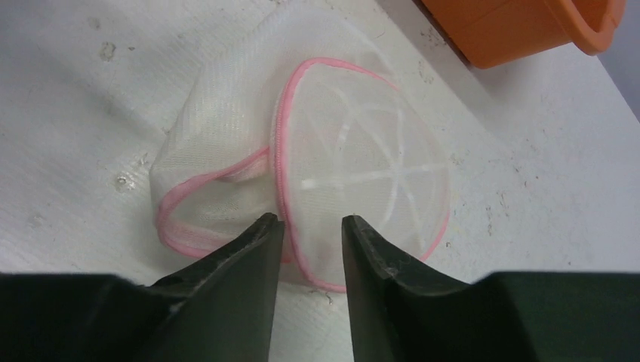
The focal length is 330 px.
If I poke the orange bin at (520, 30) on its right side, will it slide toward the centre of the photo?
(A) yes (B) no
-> (A)
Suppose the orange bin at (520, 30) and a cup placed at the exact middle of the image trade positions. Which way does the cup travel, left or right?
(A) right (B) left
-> (A)
